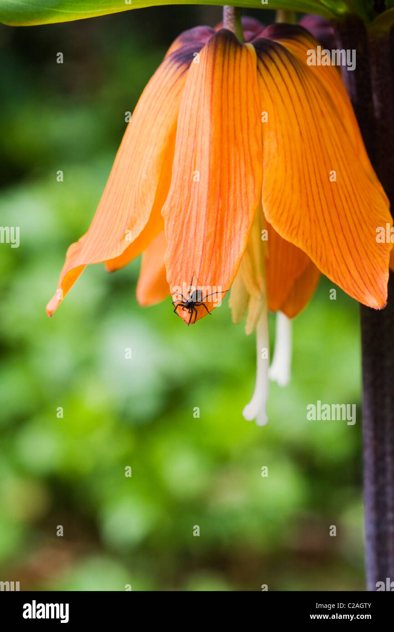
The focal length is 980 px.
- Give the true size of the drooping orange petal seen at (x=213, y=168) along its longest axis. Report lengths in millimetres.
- It's 49 millimetres long.
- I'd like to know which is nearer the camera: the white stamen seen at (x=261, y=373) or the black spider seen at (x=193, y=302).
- That would be the black spider.
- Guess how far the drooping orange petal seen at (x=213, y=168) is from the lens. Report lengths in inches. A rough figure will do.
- Roughly 7 inches from the viewpoint.
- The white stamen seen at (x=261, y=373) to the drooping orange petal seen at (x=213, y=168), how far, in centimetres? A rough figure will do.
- Somewhere around 5 centimetres.
